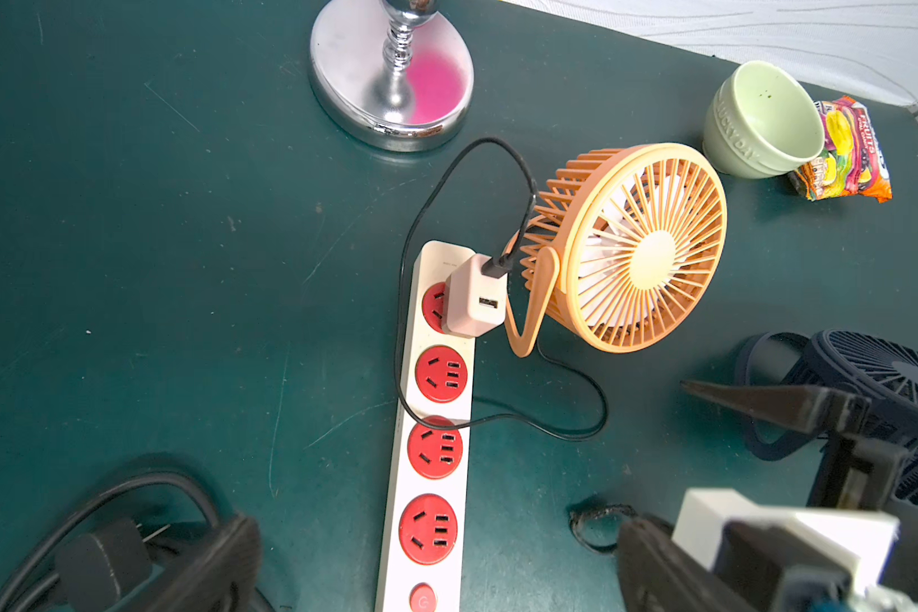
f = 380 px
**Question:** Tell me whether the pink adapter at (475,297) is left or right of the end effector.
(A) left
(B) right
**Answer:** (B) right

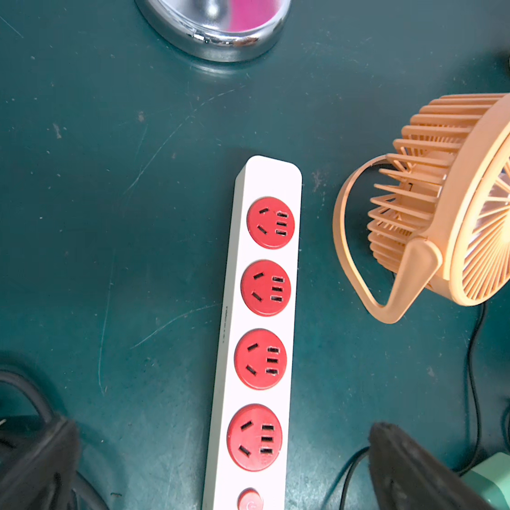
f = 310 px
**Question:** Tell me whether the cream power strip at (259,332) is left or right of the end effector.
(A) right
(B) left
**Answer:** (A) right

